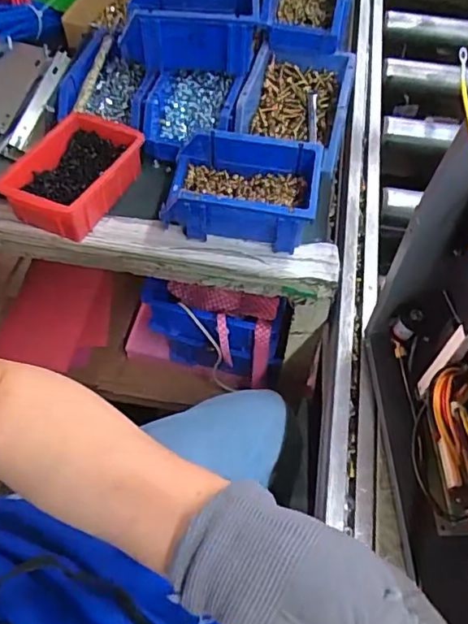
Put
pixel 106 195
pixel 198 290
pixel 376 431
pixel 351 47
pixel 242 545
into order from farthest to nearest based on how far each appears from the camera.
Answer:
pixel 198 290, pixel 351 47, pixel 106 195, pixel 376 431, pixel 242 545

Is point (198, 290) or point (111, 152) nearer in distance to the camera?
point (111, 152)

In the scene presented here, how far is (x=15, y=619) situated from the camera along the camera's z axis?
0.42m

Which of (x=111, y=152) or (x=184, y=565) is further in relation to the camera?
(x=111, y=152)

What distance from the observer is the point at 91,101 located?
2.214 ft

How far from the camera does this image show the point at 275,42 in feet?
2.16

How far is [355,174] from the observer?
0.70 metres

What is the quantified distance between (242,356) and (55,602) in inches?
16.60

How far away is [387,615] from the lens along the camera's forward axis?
9.06 inches

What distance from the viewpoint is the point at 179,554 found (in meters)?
0.27

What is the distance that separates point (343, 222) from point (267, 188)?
0.347ft

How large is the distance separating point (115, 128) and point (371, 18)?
54.3 cm

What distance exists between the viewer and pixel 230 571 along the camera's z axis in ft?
0.83

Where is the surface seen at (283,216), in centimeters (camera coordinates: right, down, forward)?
(4.9, -9.4, 52.4)

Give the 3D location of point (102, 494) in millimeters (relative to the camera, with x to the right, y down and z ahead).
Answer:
(-73, 102, 306)

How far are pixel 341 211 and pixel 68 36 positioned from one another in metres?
0.44

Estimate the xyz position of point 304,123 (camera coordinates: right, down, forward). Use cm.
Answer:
(8.6, -23.1, 64.8)

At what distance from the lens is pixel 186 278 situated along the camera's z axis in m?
0.60

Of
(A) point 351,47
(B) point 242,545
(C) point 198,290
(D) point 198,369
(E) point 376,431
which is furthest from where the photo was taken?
(D) point 198,369

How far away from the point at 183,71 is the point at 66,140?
17.2 centimetres

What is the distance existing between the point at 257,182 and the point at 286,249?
8.4 centimetres

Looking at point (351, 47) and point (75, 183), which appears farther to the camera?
point (351, 47)

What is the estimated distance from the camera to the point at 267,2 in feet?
2.12
